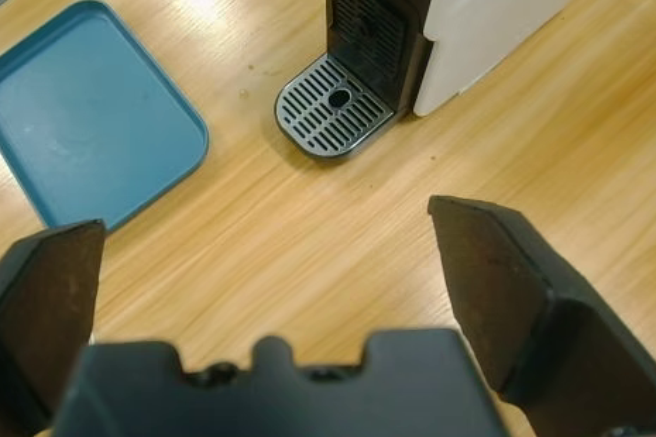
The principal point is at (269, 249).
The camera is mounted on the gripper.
Give me the signed offset of the grate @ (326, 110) from the camera along each of the axes x right, y down, z forward, in centimetres.
Answer: (4.8, -11.6, 34.8)
